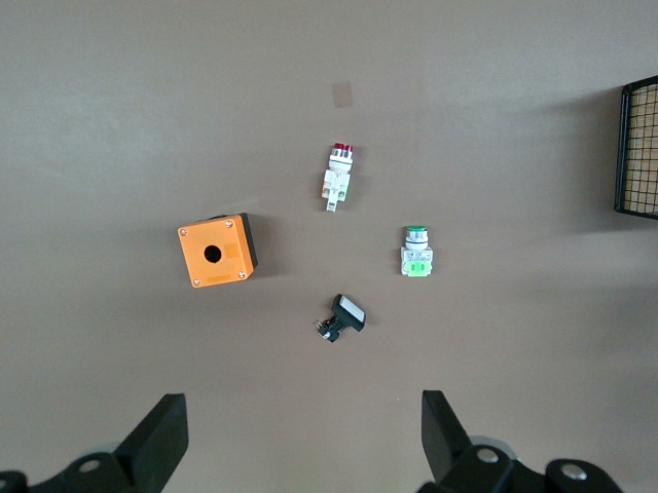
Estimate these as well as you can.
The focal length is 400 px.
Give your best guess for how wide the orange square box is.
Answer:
Looks like 9 centimeters.
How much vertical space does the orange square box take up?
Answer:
It's 7 centimeters tall.
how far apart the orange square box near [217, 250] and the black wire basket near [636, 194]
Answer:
54 centimeters or so.
